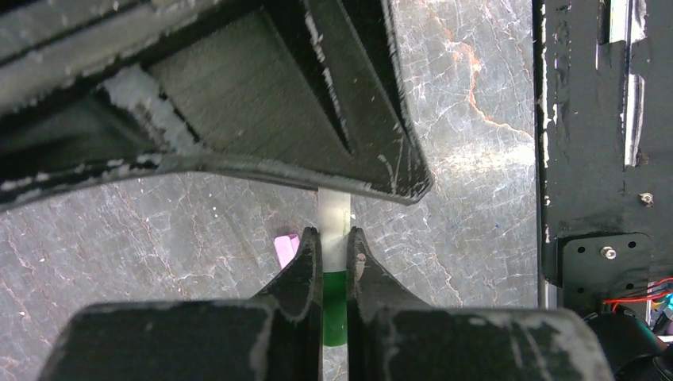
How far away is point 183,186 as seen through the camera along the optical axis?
0.323 metres

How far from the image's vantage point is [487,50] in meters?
0.267

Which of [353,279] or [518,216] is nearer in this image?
[353,279]

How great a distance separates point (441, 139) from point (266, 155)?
0.774ft

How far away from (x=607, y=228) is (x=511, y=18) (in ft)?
0.636

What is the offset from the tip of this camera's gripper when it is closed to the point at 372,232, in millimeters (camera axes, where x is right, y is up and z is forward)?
(30, -20, 168)

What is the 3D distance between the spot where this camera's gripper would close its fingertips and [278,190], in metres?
0.175

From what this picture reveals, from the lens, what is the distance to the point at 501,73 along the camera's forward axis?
27.1 cm

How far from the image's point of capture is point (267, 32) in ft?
0.253

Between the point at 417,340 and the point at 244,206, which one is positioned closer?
the point at 417,340

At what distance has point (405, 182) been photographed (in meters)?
0.109

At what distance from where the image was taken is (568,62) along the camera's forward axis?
26.4 cm

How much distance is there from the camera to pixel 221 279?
0.346 metres

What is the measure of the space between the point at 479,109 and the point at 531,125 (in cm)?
4.5

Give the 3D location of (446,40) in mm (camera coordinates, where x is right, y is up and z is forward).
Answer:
(82, 118, 268)

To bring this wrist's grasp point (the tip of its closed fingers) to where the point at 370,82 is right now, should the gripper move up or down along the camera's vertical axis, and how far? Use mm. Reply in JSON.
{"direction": "up", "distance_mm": 49}

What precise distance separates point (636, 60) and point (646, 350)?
0.708 ft

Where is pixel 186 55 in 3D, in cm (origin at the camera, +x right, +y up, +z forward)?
(-3.0, 2.7, 6.6)

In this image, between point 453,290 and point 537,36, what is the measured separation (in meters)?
0.227

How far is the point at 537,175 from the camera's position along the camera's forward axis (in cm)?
28.9

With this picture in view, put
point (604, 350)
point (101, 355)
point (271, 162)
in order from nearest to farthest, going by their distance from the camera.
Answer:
point (101, 355) → point (271, 162) → point (604, 350)

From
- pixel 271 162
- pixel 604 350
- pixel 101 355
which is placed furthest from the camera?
pixel 604 350

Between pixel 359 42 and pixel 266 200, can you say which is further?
pixel 266 200

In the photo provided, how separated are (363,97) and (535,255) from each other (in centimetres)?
28.7

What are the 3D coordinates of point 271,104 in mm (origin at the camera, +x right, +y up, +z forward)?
(-16, 20, 79)

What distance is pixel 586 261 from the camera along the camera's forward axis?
299mm

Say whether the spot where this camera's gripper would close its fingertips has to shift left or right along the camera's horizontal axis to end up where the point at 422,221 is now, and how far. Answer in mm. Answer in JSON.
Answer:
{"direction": "right", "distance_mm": 75}
